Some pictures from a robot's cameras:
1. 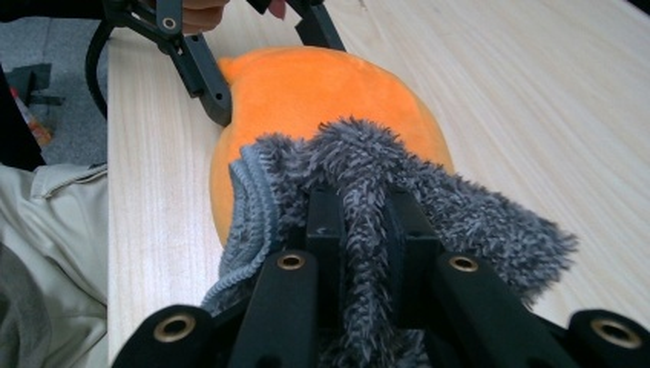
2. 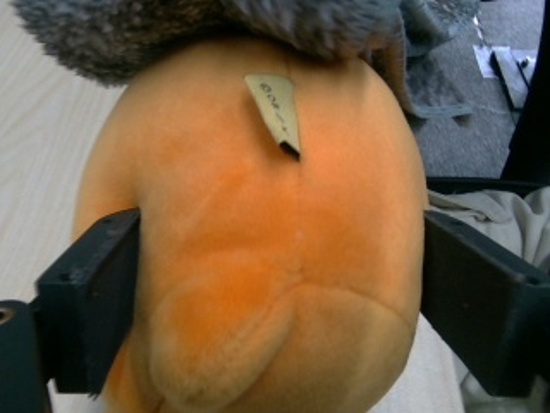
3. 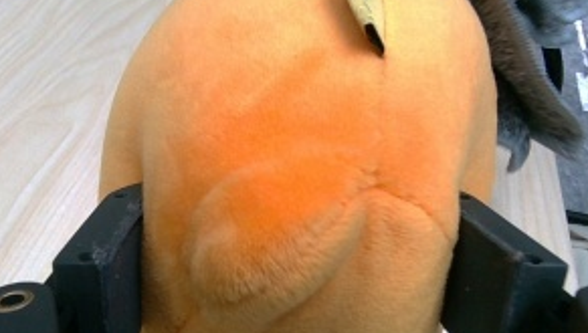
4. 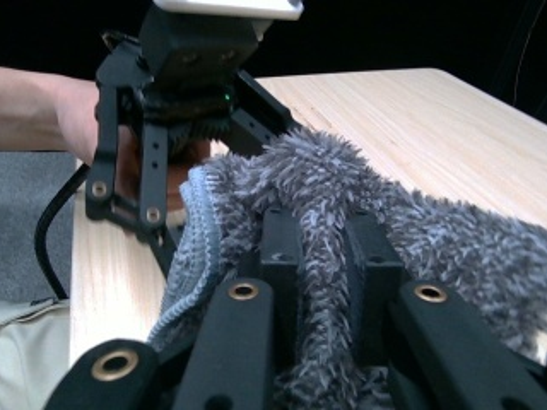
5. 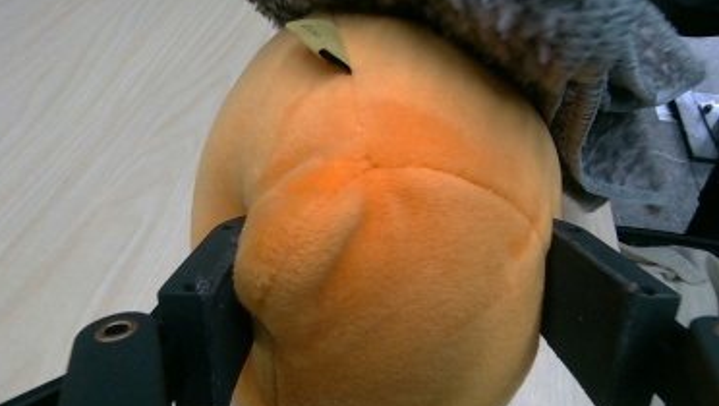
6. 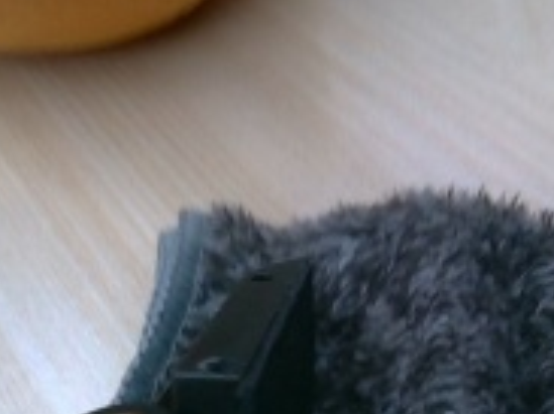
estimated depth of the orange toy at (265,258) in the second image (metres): 0.070
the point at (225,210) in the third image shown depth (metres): 0.069
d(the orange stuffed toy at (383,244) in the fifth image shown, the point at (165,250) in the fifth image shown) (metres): 0.165
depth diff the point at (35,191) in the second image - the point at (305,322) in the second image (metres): 0.134
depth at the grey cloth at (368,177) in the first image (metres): 0.090
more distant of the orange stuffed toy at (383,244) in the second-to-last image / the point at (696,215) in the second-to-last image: point at (696,215) in the second-to-last image
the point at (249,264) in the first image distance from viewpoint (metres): 0.084
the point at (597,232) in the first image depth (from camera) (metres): 0.230
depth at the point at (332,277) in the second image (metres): 0.070
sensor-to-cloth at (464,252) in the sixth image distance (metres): 0.102
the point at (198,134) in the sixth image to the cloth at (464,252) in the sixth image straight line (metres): 0.077
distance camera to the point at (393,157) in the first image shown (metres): 0.095
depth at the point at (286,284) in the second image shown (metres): 0.069
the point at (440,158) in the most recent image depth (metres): 0.142
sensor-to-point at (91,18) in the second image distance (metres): 0.092
